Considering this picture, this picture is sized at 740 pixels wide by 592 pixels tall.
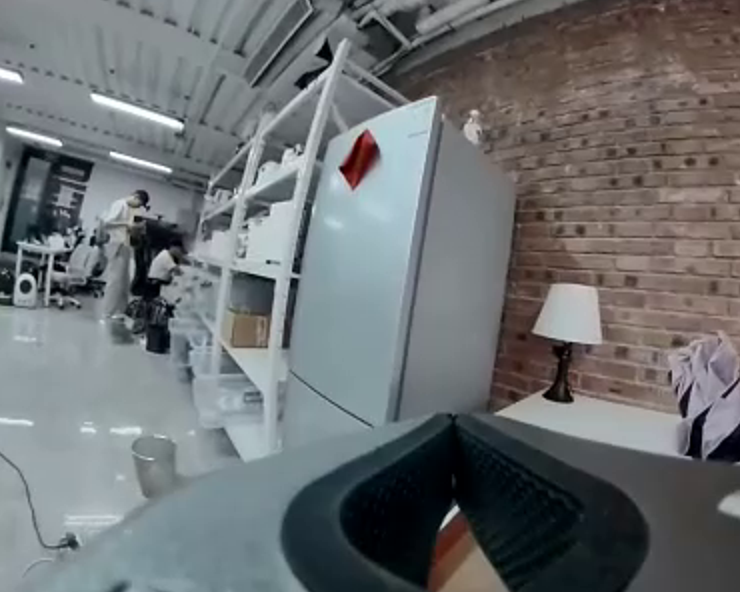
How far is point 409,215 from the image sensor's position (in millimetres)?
677

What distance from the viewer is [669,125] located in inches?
23.62

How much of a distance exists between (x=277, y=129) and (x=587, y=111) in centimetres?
163.5

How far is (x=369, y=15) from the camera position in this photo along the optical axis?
1363 millimetres

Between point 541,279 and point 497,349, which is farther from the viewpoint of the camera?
point 497,349

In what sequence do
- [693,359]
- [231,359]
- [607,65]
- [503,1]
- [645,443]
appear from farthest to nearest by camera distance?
[231,359], [503,1], [607,65], [645,443], [693,359]

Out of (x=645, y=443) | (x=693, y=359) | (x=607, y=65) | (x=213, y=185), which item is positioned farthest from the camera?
(x=213, y=185)

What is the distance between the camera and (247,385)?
1.552m

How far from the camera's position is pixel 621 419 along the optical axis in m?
0.609

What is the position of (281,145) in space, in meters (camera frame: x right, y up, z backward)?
(-0.612, 0.958, -1.869)

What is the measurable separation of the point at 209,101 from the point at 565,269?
13.670ft

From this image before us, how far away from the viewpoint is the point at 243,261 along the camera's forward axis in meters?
1.558

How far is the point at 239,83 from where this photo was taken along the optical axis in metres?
2.750

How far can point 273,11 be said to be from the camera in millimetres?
1763

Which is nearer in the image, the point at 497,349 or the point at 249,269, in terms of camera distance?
the point at 497,349

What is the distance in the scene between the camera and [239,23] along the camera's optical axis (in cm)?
191.8

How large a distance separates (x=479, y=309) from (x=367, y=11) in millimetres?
1914

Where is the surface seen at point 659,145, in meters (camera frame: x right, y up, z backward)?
(0.935, 0.508, -0.635)

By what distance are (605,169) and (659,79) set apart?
1.450ft

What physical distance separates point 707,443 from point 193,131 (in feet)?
17.635

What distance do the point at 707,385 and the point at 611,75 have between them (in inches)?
50.93

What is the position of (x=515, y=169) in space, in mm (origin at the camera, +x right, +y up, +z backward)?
(583, 533, -1085)
